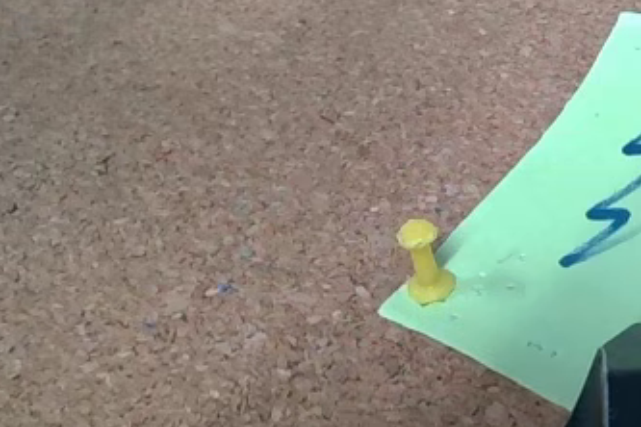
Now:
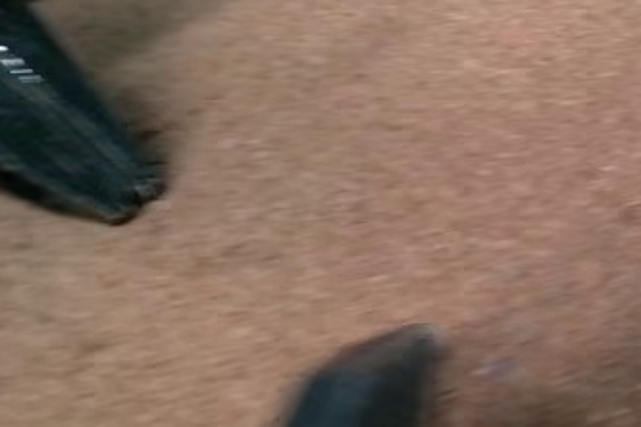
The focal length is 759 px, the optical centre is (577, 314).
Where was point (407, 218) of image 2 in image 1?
[153, 166]
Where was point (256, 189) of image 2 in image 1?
[2, 149]
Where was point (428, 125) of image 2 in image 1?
[181, 84]
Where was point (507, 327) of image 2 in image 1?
[240, 253]
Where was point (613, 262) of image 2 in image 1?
[344, 191]
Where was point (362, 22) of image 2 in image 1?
out of view
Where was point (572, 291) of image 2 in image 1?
[304, 218]
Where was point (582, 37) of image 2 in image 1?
[337, 1]
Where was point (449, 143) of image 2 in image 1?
[200, 99]
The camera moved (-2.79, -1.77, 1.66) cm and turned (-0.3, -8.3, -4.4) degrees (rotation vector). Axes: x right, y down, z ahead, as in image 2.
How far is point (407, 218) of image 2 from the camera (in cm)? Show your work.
Match in image 1: (153, 166)
Lens distortion: too large to triangulate
Depth by eye ≈ 14.5 cm
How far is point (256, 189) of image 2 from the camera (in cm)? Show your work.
Match in image 1: (2, 149)
Lens distortion: too large to triangulate
Depth by eye ≈ 15.4 cm
